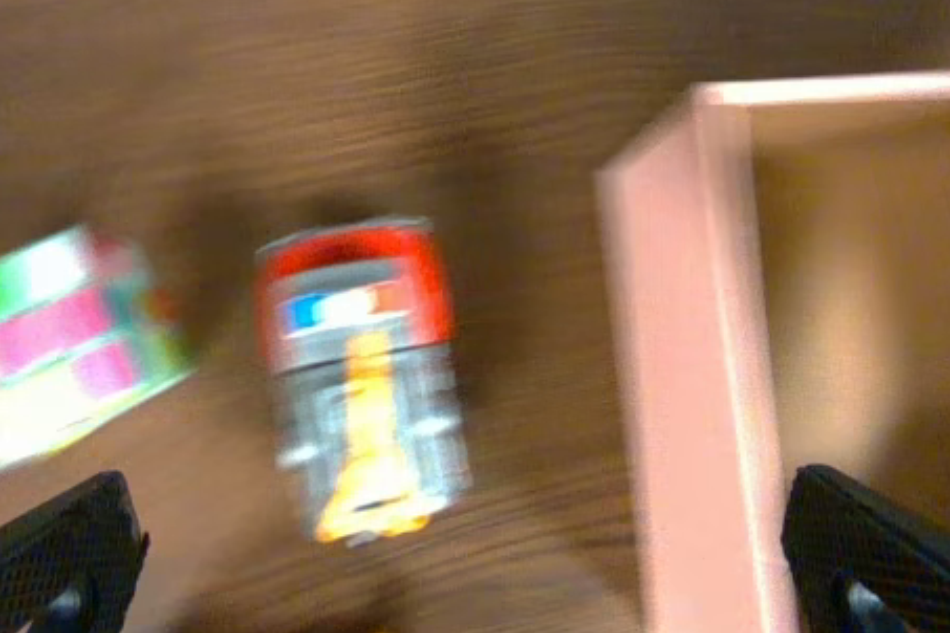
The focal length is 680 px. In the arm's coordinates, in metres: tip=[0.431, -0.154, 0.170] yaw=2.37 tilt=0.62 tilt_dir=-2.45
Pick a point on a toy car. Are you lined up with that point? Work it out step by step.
Toy car: at (359, 380)
Going straight down, the gripper lands at: (437, 435)
Offset right in the image ≈ -0.023 m
Offset up in the image ≈ 0.017 m
Image right, in the arm's axes = (cos(yaw), sin(yaw)) = (cos(2.37), sin(2.37)) = (-0.717, 0.697)
Image up, in the arm's axes = (-sin(yaw), cos(yaw)) = (-0.697, -0.717)
Move = offset right × image right + offset up × image up = -0.023 × (-0.717, 0.697) + 0.017 × (-0.697, -0.717) = (0.005, -0.028) m
Target = tip + move = (0.431, -0.154) + (0.005, -0.028) = (0.436, -0.182) m
Distance to move = √(0.005² + (-0.028)²) = 0.028 m
Lined up (within 0.02 m)? 0.028 ≥ 0.02, so no
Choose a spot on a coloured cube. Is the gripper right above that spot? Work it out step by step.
Coloured cube: at (28, 348)
Going straight down, the gripper lands at: (437, 435)
Offset right in the image ≈ -0.126 m
Offset up in the image ≈ 0.024 m
Image right, in the arm's axes = (cos(yaw), sin(yaw)) = (cos(2.37), sin(2.37)) = (-0.717, 0.697)
Image up, in the arm's axes = (-sin(yaw), cos(yaw)) = (-0.697, -0.717)
Move = offset right × image right + offset up × image up = -0.126 × (-0.717, 0.697) + 0.024 × (-0.697, -0.717) = (0.074, -0.105) m
Target = tip + move = (0.431, -0.154) + (0.074, -0.105) = (0.505, -0.259) m
Distance to move = √(0.074² + (-0.105)²) = 0.128 m
Lined up (within 0.02 m)? 0.128 ≥ 0.02, so no
